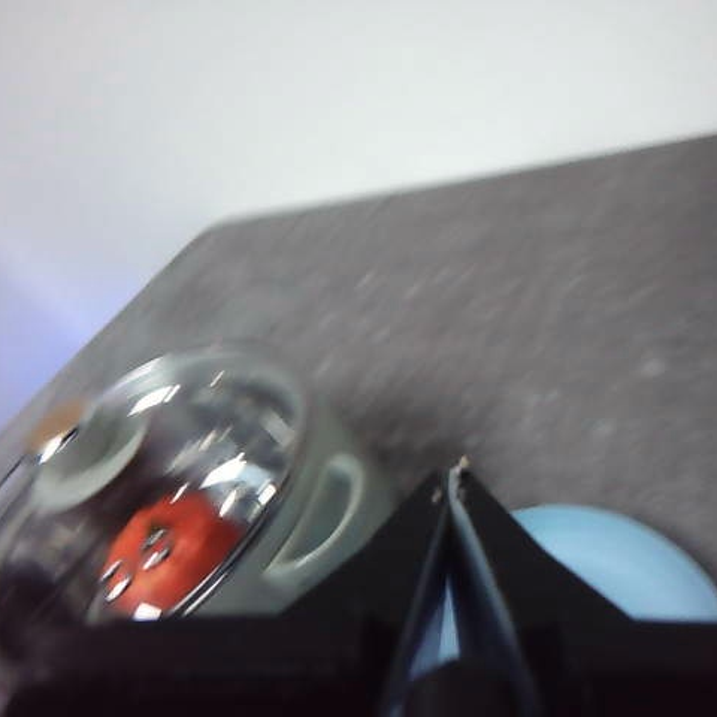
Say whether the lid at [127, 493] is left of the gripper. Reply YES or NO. YES.
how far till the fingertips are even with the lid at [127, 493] 278 millimeters.
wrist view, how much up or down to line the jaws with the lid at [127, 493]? 180 millimeters down.
